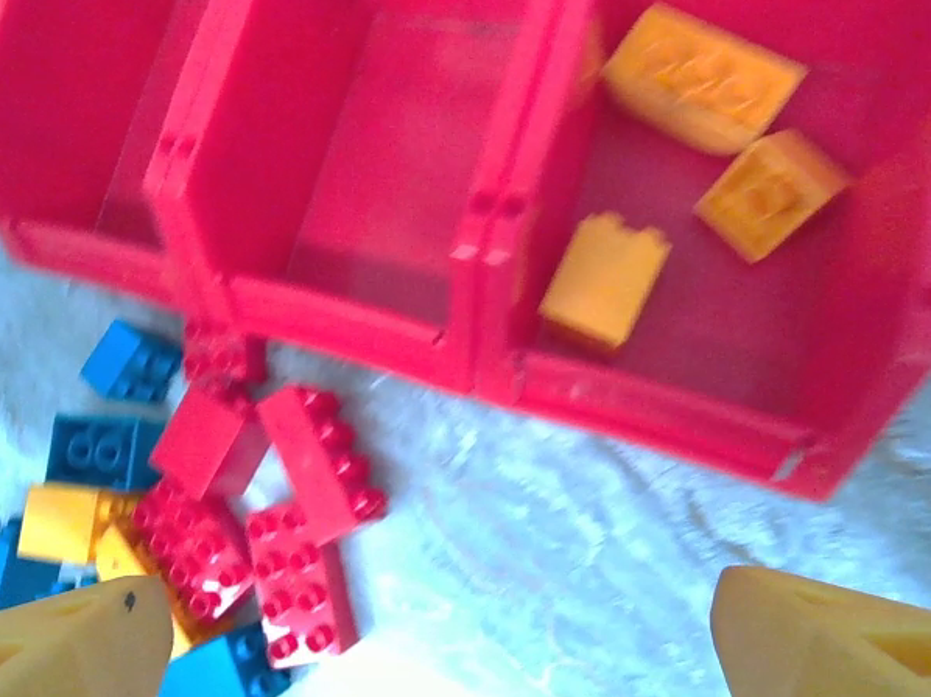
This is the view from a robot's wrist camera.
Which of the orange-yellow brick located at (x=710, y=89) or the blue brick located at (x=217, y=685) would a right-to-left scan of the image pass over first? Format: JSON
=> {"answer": "the orange-yellow brick"}
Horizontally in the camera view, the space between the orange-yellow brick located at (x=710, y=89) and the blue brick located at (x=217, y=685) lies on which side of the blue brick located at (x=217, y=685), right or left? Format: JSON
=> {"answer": "right"}
